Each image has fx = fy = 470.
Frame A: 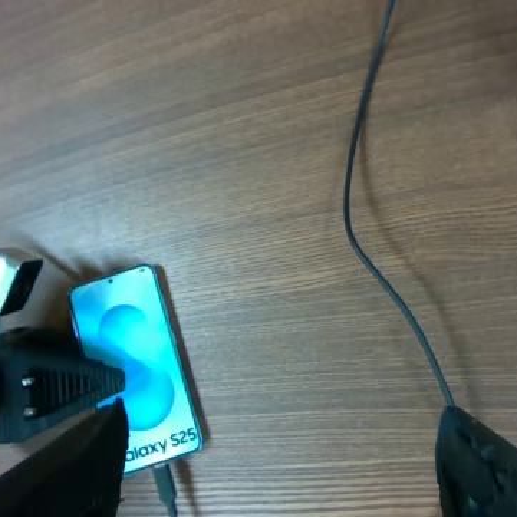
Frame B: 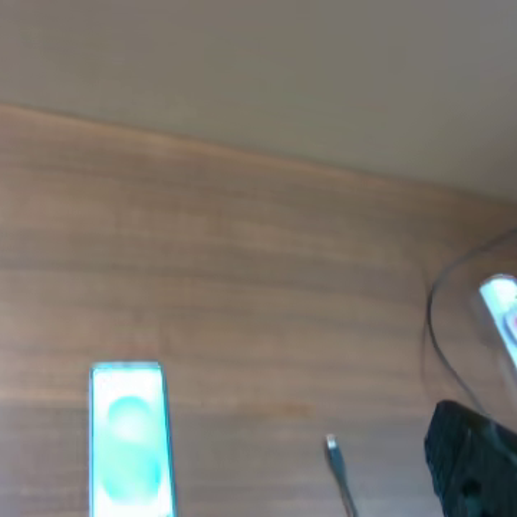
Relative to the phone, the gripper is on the right.
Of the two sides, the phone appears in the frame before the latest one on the left.
